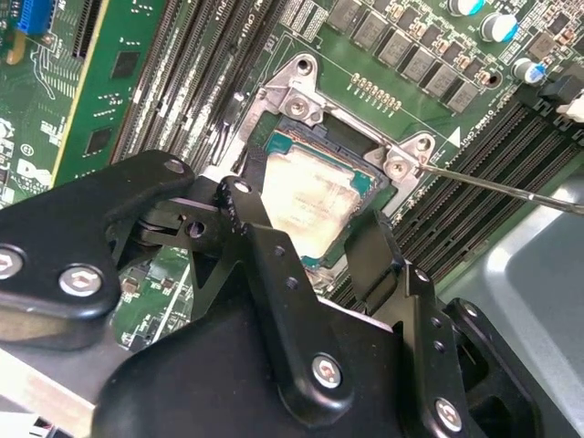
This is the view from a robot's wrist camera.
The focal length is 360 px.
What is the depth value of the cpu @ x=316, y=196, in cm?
About 14.6 cm.

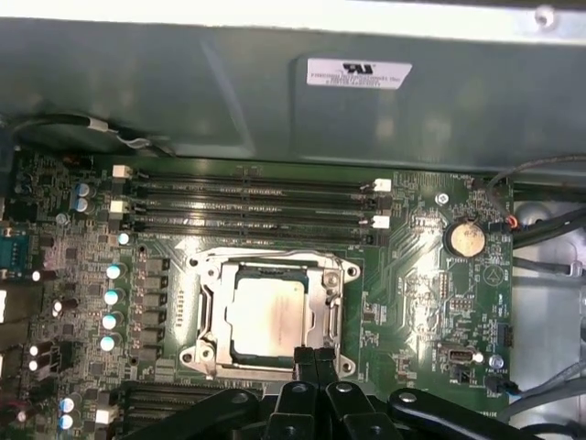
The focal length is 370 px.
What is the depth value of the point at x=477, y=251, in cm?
About 21.0 cm.

